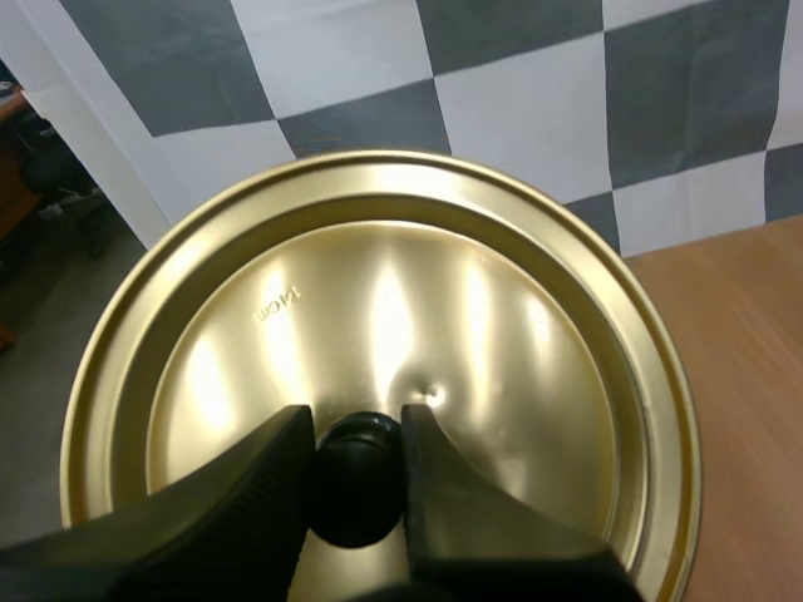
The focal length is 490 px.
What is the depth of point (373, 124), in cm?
48.1
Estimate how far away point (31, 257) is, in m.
2.702
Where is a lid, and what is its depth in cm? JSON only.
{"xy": [380, 281], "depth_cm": 15.4}
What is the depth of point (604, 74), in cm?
45.5
